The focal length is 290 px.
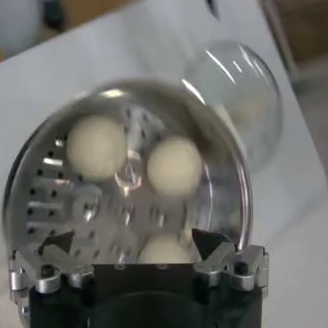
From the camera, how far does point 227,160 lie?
395 millimetres

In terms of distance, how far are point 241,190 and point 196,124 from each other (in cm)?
10.3

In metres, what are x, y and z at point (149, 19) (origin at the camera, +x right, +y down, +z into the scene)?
(-0.030, -0.279, 0.575)

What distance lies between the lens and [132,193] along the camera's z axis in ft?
1.253

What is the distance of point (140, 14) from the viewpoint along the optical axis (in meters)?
0.566

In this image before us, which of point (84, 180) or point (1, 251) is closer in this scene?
point (84, 180)

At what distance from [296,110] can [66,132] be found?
2.046 feet

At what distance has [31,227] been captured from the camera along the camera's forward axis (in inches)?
12.40

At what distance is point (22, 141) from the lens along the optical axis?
447 mm

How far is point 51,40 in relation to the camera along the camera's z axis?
47.7 cm

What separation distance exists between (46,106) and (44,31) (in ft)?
2.673

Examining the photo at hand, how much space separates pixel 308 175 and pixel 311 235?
0.162 metres

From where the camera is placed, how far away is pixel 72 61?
0.494m

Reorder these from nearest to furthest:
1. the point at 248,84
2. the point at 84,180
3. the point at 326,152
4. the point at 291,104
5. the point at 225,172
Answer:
the point at 84,180 → the point at 225,172 → the point at 248,84 → the point at 291,104 → the point at 326,152

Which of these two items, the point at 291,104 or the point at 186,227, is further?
the point at 291,104

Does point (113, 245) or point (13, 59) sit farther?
point (13, 59)

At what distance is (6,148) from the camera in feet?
1.422

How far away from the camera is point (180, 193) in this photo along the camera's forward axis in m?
0.388

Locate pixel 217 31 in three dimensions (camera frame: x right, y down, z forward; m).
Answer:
(0.111, -0.286, 0.658)

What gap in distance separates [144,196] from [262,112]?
423 millimetres

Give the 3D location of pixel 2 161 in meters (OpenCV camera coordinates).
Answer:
(-0.254, -0.004, 0.430)

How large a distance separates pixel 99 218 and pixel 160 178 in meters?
0.091

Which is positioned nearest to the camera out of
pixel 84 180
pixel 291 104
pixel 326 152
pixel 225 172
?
pixel 84 180
